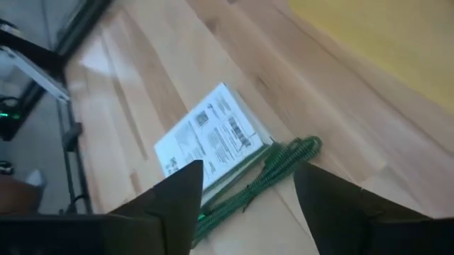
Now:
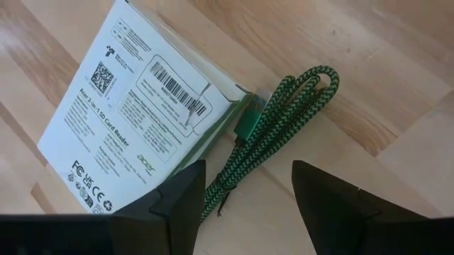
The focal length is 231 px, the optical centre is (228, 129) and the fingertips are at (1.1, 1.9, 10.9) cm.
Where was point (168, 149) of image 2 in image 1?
[226, 161]
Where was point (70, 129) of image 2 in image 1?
[176, 141]
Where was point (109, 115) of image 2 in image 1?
[200, 138]
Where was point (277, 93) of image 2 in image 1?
[290, 145]
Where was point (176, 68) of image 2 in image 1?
[241, 122]
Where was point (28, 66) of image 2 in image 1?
[154, 99]
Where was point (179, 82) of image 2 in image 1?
[240, 129]
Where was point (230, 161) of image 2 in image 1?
[257, 179]
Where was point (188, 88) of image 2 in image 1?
[244, 132]
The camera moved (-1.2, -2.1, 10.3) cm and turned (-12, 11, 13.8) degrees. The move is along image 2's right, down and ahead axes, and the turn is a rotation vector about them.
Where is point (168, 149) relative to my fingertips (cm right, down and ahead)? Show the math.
Same point in image 1: (226, 161)
Lens distortion: small
With the camera's turn undone = (226, 161) rotated by (12, -11, -13.8) degrees = (183, 118)
Shift in y = 118 - 149 = -31 px
Pixels from centre = 118 - 129 = -11 px
Depth = (focal length · move down - pixels from centre · move ahead) / shift = (231 · (-2.1) - (-11) · 10.3) / (-31) = (-485.1 - (-113.3)) / (-31) = -371.8 / (-31) = 12.0 cm
Right of the camera = (x - centre x) · depth / focal length = (168 - 228) · 12.0 / 231 = -3.1 cm
Down from the camera = (y - centre y) · depth / focal length = (149 - 129) · 12.0 / 231 = 1.0 cm
From the fingertips = (right, down, depth) - fingertips = (-3.1, 1.0, 12.0) - (1.1, 1.9, 10.9) = (-4.2, -0.9, 1.1) cm
Would closing now pinch that exact spot? maybe
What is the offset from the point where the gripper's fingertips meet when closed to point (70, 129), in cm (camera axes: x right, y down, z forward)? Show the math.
Same point in image 1: (176, 141)
Lens distortion: small
With the camera's turn undone = (176, 141) rotated by (12, -11, -13.8) degrees = (125, 110)
Shift in x = 125 - 70 = 55 px
Pixels from centre = 125 - 228 = -103 px
Depth = (focal length · move right - pixels from centre · move ahead) / shift = (231 · (-1.2) - (-103) · 10.3) / 55 = (-277.2 - (-1060.9)) / 55 = 783.7 / 55 = 14.2 cm
Right of the camera = (x - centre x) · depth / focal length = (70 - 228) · 14.2 / 231 = -9.7 cm
Down from the camera = (y - centre y) · depth / focal length = (129 - 129) · 14.2 / 231 = 0.0 cm
From the fingertips = (right, down, depth) - fingertips = (-9.7, 0.0, 14.2) - (1.1, 1.9, 10.9) = (-10.8, -1.9, 3.3) cm
Would closing now pinch that exact spot? no
